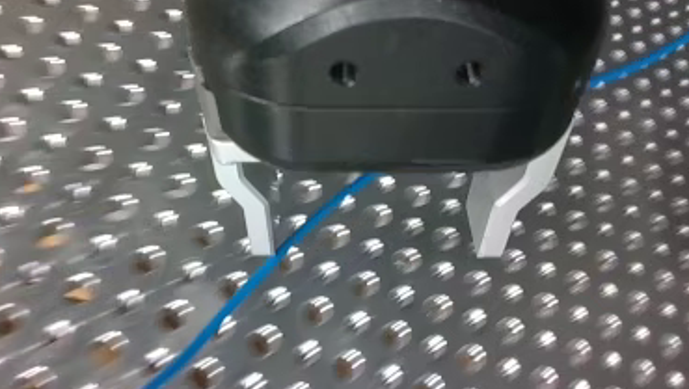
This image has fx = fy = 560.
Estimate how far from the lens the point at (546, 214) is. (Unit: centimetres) 23.7 centimetres.
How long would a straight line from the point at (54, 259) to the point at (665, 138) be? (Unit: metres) 0.275 metres.
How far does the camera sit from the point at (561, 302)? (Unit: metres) 0.216 metres.
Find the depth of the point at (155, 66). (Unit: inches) 8.3 inches.
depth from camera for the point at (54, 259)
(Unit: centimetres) 16.6 centimetres.
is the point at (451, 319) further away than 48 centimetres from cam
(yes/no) No.
